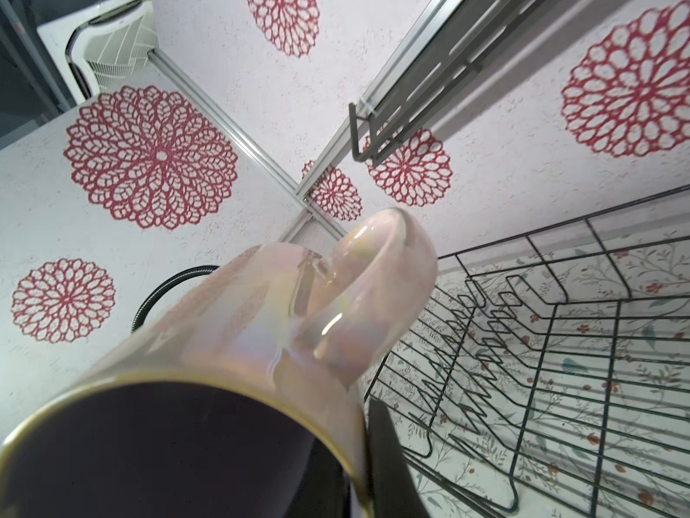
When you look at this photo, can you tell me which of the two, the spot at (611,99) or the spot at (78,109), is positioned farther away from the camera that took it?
The spot at (78,109).
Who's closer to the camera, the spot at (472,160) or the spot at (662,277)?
The spot at (662,277), by the look of it.
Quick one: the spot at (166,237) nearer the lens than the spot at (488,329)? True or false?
False
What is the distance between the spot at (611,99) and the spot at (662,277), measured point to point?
Straight line: 22.3 cm.
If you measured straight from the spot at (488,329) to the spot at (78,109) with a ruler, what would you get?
Roughly 105.6 cm.
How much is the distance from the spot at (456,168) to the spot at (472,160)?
They're about 3.8 cm apart.
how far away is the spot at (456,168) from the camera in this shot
Close to 56.1 cm.
